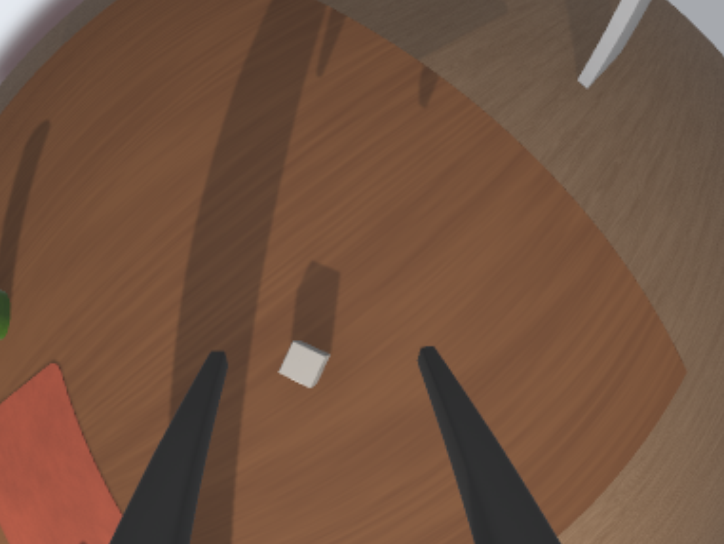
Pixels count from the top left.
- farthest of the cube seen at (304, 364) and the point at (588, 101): the point at (588, 101)
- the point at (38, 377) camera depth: 221 mm
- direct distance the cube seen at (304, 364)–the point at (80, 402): 247 mm
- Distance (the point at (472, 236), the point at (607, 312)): 138 mm
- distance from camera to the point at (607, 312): 219 mm
